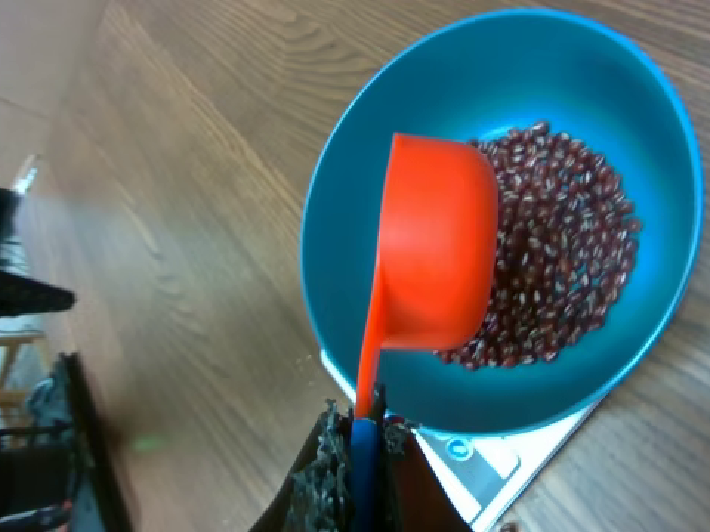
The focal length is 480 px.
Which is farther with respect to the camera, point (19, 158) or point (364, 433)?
point (19, 158)

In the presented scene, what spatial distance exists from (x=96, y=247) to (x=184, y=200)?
20.3cm

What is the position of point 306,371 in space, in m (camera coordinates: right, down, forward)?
(-0.036, 0.080, 0.366)

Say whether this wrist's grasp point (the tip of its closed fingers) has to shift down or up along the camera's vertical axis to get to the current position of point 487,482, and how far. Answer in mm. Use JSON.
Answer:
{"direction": "down", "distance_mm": 78}

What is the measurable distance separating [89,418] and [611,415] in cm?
55.1

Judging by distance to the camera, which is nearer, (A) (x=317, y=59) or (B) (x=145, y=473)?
(A) (x=317, y=59)

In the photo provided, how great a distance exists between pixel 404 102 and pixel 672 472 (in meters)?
0.213

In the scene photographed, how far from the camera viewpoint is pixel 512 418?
0.174 meters

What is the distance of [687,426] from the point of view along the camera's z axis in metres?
0.210

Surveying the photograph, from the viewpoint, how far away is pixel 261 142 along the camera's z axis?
44.9 centimetres

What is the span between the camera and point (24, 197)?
87.0 centimetres

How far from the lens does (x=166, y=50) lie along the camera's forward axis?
1.992ft

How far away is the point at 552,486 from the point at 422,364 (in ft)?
0.310

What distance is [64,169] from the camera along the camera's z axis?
76.9cm

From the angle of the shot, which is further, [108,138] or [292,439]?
[108,138]

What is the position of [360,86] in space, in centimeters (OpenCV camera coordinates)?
(0.4, -14.2, 37.8)

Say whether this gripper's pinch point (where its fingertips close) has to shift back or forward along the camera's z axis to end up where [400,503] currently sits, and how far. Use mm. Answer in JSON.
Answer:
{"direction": "back", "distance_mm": 36}

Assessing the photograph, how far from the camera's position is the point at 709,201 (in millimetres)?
218

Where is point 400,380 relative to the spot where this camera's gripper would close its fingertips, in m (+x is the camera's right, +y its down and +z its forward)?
(0.017, 0.018, 0.124)

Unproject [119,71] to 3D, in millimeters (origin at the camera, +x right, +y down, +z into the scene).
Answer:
(-334, -276, 689)

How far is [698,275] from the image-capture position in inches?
8.50

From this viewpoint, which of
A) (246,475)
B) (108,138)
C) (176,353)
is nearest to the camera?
(246,475)

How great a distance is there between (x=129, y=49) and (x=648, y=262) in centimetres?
72.1

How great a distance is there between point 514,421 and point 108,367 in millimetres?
530

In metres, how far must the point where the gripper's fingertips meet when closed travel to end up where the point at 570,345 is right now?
0.143

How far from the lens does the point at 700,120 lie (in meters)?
0.225

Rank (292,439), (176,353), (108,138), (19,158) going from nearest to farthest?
(292,439) < (176,353) < (108,138) < (19,158)
